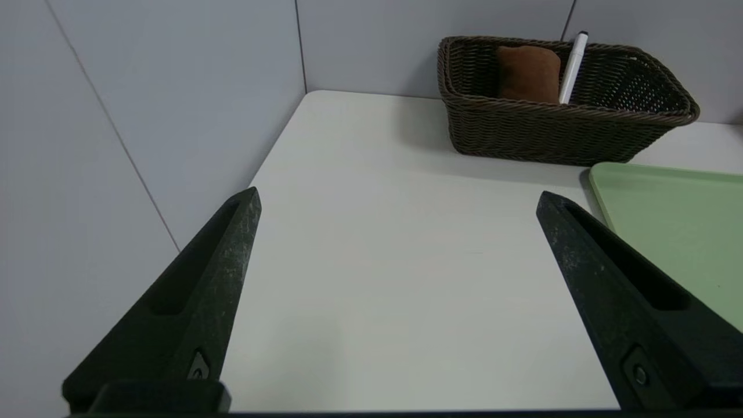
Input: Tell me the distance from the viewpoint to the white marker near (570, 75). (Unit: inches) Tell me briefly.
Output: The white marker near (570, 75) sits about 20.4 inches away.
